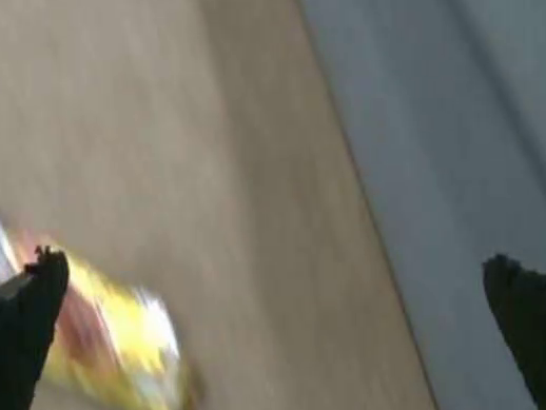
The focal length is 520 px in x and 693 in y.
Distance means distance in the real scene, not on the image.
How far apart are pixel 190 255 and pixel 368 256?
169 millimetres

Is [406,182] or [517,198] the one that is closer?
[517,198]

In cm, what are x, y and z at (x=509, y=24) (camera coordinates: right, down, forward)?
(13.4, -7.6, 30.9)

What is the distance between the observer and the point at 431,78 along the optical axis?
1.242 ft

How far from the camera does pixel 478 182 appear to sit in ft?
1.111

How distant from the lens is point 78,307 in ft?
1.214

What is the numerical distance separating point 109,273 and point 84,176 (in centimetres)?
7.9

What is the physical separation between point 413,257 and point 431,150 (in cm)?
6.8

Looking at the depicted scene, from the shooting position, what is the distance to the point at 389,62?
0.428 m

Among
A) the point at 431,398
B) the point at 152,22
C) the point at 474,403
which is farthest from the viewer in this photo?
the point at 152,22

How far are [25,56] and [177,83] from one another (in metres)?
0.147

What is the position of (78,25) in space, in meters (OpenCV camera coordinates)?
(-0.202, -0.138, 0.530)

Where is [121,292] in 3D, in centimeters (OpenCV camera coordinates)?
(-12.1, 5.2, 39.7)

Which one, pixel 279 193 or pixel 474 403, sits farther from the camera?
pixel 279 193

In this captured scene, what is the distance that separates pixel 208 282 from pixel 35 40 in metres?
0.260

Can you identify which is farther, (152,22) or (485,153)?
(152,22)

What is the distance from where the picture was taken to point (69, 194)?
1.409 feet

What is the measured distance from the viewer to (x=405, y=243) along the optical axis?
16.57 inches

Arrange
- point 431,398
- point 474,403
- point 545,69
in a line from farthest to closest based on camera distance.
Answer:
point 431,398 > point 474,403 > point 545,69

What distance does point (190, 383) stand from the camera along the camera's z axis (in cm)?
37.6

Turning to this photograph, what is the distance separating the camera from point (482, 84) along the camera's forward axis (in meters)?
0.330

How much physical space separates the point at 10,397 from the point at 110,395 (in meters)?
0.275

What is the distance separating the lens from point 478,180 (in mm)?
339
